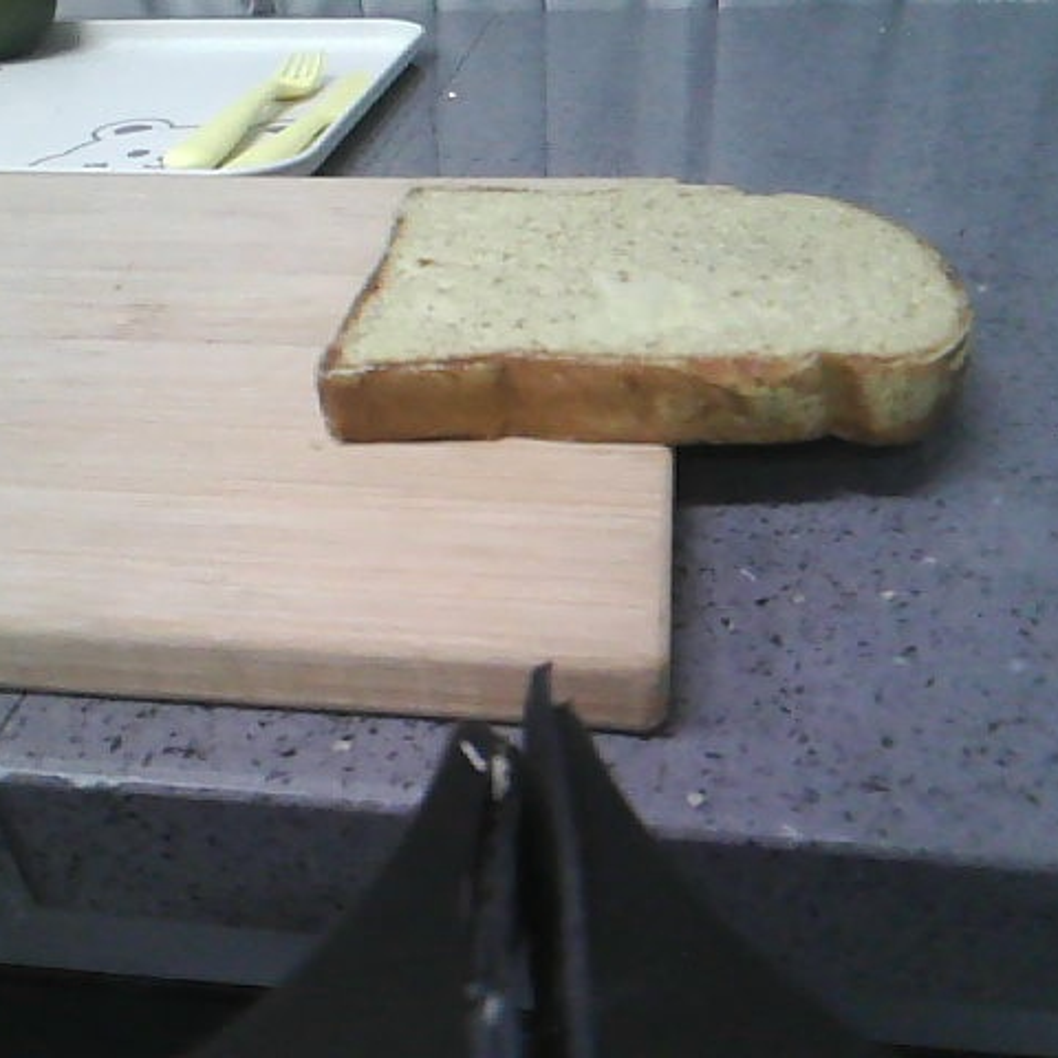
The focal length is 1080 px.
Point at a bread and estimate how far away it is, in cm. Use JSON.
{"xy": [649, 309], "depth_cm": 24.7}
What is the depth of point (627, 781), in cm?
17.7
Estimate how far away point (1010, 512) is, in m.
0.235
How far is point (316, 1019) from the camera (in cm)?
6.5
